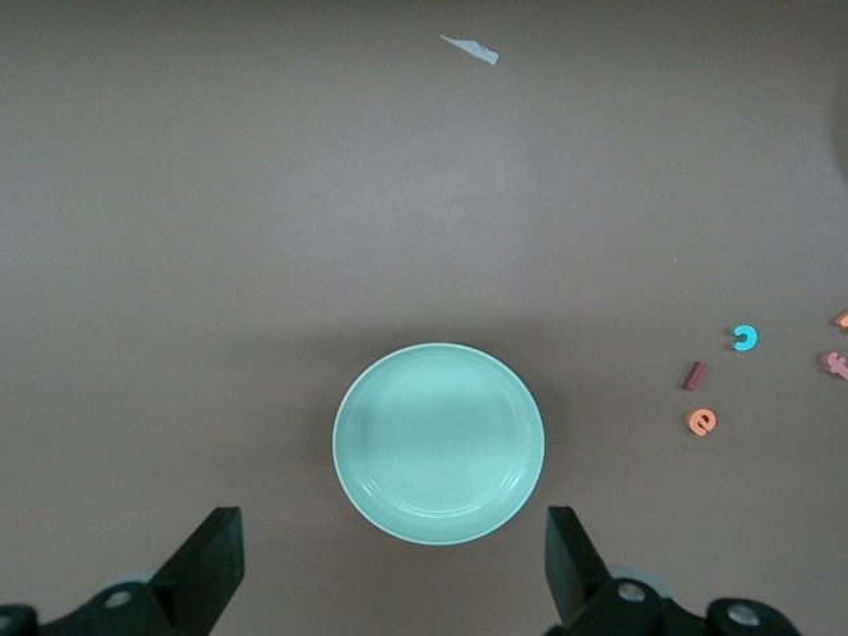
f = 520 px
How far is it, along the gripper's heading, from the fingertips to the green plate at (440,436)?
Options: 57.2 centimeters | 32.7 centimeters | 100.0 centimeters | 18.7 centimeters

32.7 centimeters

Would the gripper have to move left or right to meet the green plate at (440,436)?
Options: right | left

right

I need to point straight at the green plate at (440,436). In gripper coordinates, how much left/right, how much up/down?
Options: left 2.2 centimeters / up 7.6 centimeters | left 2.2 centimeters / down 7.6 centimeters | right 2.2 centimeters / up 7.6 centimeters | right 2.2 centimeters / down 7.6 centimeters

right 2.2 centimeters / down 7.6 centimeters

